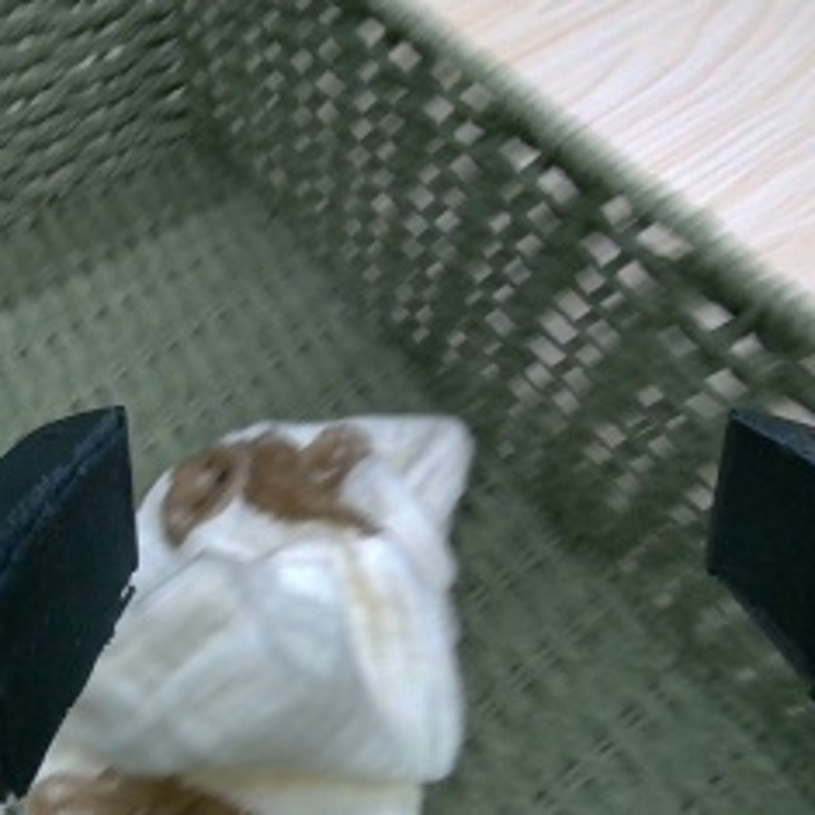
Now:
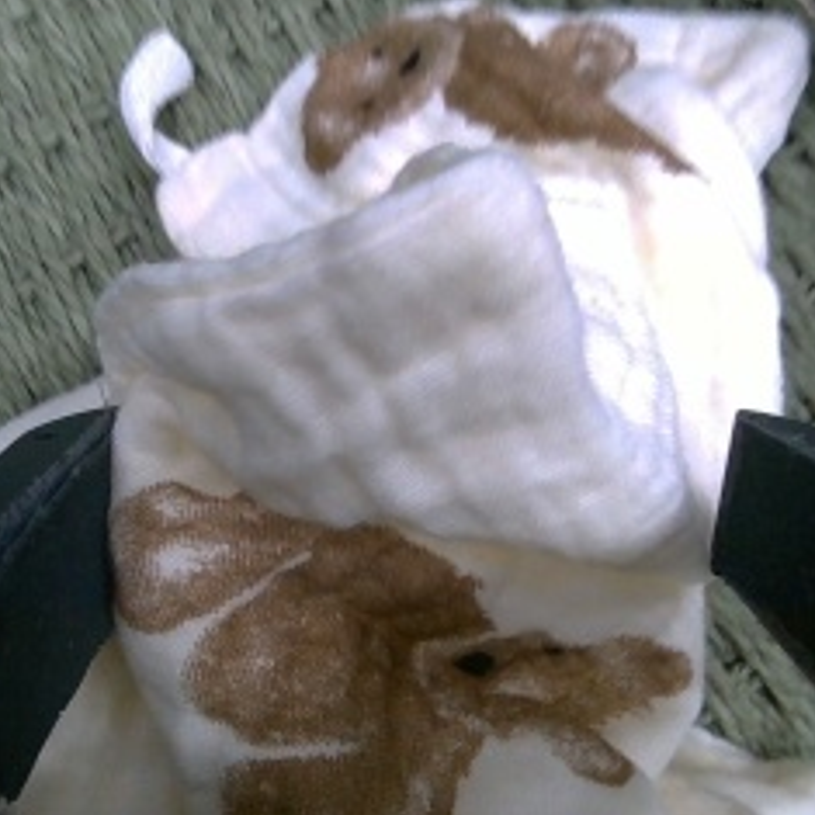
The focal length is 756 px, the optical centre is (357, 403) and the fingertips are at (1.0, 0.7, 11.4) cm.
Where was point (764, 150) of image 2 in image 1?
[445, 504]
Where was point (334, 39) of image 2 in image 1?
[187, 448]
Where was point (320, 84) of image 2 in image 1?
[173, 490]
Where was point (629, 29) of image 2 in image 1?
[367, 428]
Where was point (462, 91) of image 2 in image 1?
[252, 493]
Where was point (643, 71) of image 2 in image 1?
[373, 457]
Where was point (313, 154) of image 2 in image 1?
[170, 536]
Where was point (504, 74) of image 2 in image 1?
[274, 482]
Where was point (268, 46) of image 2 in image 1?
[144, 459]
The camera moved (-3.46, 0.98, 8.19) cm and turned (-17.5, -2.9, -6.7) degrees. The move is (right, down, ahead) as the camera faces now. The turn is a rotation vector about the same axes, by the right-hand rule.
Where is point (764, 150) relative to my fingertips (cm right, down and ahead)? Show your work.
Same point in image 1: (445, 504)
Lens distortion: small
Without the rotation = (445, 504) rotated by (17.5, 2.9, 6.7) degrees = (486, 284)
Disparity in x = 486 - 764 = -278 px
Pixels from centre = 486 - 357 = 129 px
Depth = (focal length · move right - pixels from centre · move ahead) / disparity = (756 · (-3.46) - 129 · 8.19) / (-278) = (-2615.76 - 1056.51) / (-278) = -3672.27 / (-278) = 13.2 cm
Right of the camera = (x - centre x) · depth / focal length = (764 - 357) · 13.2 / 756 = 7.1 cm
Down from the camera = (y - centre y) · depth / focal length = (150 - 403) · 13.2 / 756 = -4.4 cm
Offset = (right, down, depth) - fingertips = (7.1, -4.4, 13.2) - (1.0, 0.7, 11.4) = (6.1, -5.1, 1.8) cm
Would closing now pinch that exact spot? no
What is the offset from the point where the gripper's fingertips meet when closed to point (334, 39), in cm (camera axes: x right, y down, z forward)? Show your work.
Same point in image 1: (187, 448)
Lens distortion: small
Without the rotation = (187, 448) rotated by (17.5, 2.9, 6.7) degrees = (232, 196)
Disparity in y = 196 - 39 = 157 px
Pixels from centre = 196 - 403 = -207 px
Depth = (focal length · move down - pixels from centre · move ahead) / disparity = (756 · 0.98 - (-207) · 8.19) / 157 = (740.88 - (-1695.33)) / 157 = 2436.21 / 157 = 15.5 cm
Right of the camera = (x - centre x) · depth / focal length = (334 - 357) · 15.5 / 756 = -0.5 cm
Down from the camera = (y - centre y) · depth / focal length = (39 - 403) · 15.5 / 756 = -7.5 cm
Offset = (right, down, depth) - fingertips = (-0.5, -7.5, 15.5) - (1.0, 0.7, 11.4) = (-1.5, -8.2, 4.1) cm
Would closing now pinch that exact spot? no
